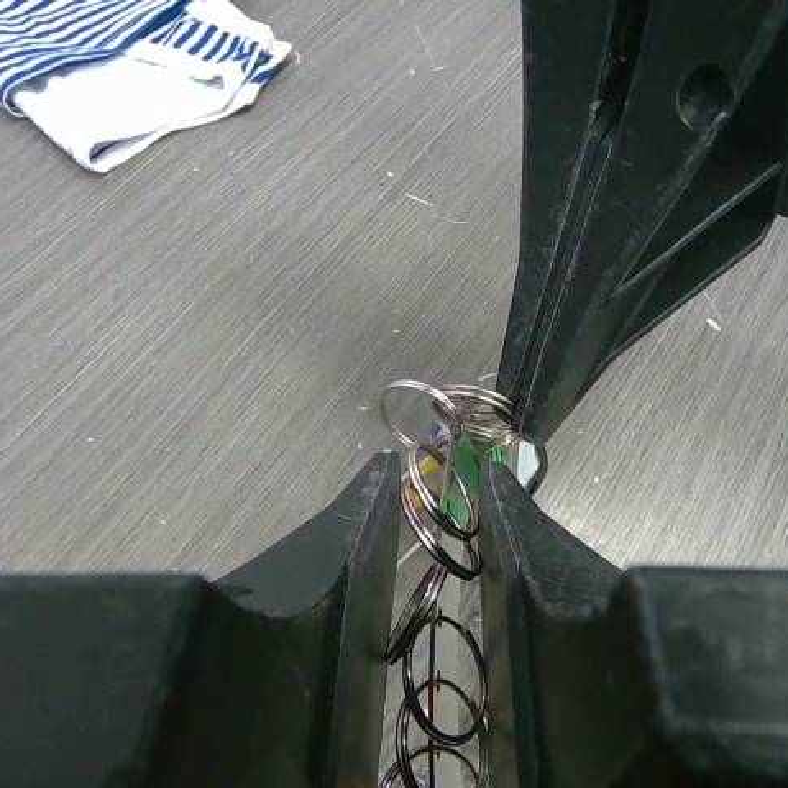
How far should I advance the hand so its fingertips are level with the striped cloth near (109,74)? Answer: Roughly 30.0 cm.
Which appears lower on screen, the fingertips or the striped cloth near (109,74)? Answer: In the shot, the fingertips appear lower than the striped cloth near (109,74).
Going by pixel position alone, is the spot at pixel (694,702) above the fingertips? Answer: No.
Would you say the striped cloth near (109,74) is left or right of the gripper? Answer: Going by the photo, left.
